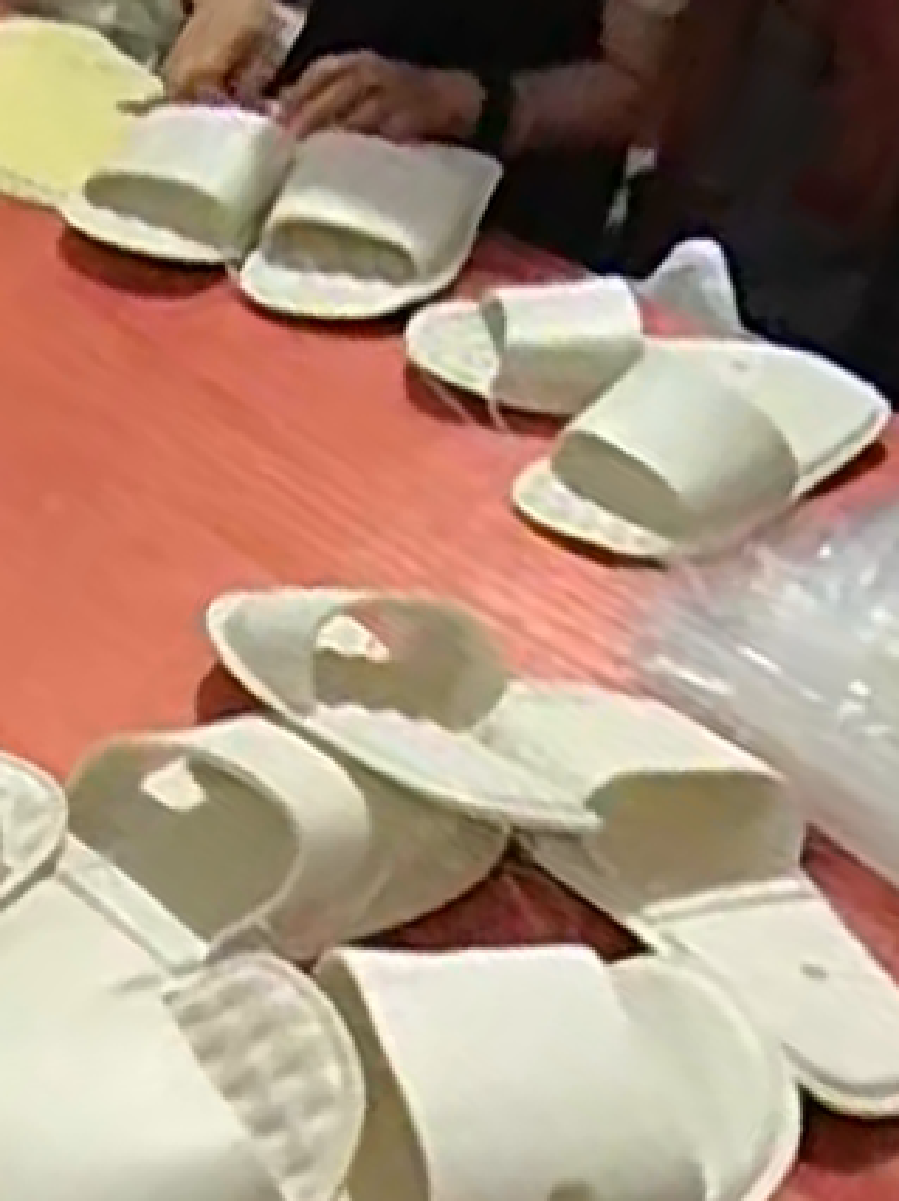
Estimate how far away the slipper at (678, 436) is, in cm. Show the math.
Edge pixels: (511, 500), (889, 405)
Actual size across the line of sight ≈ 19.9 cm
Size in pixels = √((889 − 511)² + (500 − 405)²) = 390 px
Focal length ≈ 2010 px
Depth = focal length × actual size ÷ size in pixels = 2010 × 19.9 ÷ 390 = 102.6 cm
